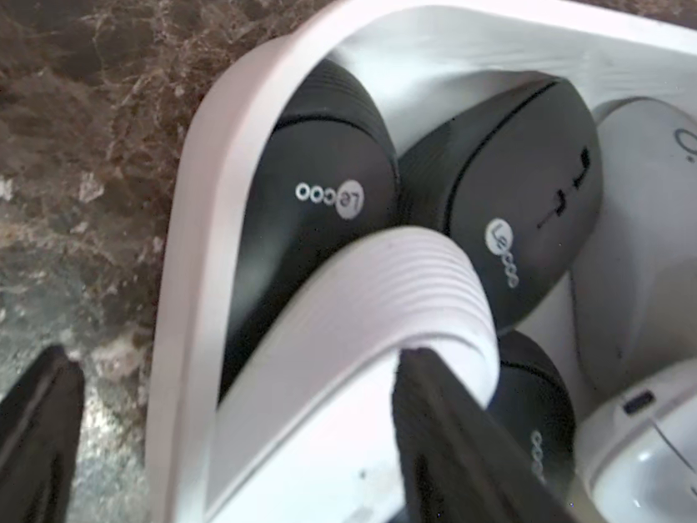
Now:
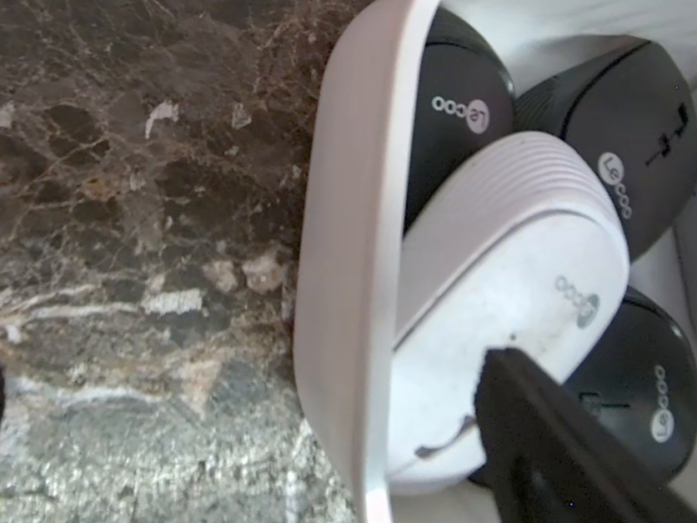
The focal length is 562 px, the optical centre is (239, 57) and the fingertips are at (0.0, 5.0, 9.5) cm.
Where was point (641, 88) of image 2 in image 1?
[541, 137]
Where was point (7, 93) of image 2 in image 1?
out of view
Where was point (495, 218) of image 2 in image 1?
[347, 350]
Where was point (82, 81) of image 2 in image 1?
out of view
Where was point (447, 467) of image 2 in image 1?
out of view
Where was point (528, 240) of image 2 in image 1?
[381, 376]
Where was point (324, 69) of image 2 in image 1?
[188, 131]
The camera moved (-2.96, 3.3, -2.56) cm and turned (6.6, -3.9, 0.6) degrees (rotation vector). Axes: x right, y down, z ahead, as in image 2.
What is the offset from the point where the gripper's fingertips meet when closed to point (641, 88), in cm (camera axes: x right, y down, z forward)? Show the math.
Match in image 1: (541, 137)
Lens distortion: small
Without the rotation = (541, 137) rotated by (-6.6, 3.9, -0.6) degrees = (602, 206)
Shift in y = 206 − 88 = 118 px
Pixels from centre = 206 − 57 = 149 px
Depth = (focal length × move down − pixels from centre × move ahead) ÷ shift = (562 × 3.3 − 149 × (-2.56)) ÷ 118 = (1854.6 − (-381.44)) ÷ 118 = 2236.04 ÷ 118 = 18.9 cm
Right of the camera = (x − centre x) × depth ÷ focal length = (641 − 239) × 18.9 ÷ 562 = 13.5 cm
Down from the camera = (y − centre y) × depth ÷ focal length = (88 − 57) × 18.9 ÷ 562 = 1.0 cm
Offset = (right, down, depth) − fingertips = (13.5, 1.0, 18.9) − (0.0, 5.0, 9.5) = (13.5, -4.0, 9.4) cm
Between the fingers? no
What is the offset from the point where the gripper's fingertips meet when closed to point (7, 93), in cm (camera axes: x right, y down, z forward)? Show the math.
Match in image 1: out of view, so can't triangulate
Depth ≈ 15.4 cm
Right of the camera = (x − centre x) × depth ÷ focal length = (7 − 239) × 15.4 ÷ 562 = -6.4 cm
Down from the camera = (y − centre y) × depth ÷ focal length = (93 − 57) × 15.4 ÷ 562 = 1.0 cm
Offset = (right, down, depth) − fingertips = (-6.4, 1.0, 15.4) − (0.0, 5.0, 9.5) = (-6.4, -4.0, 5.9) cm
Between the fingers? no
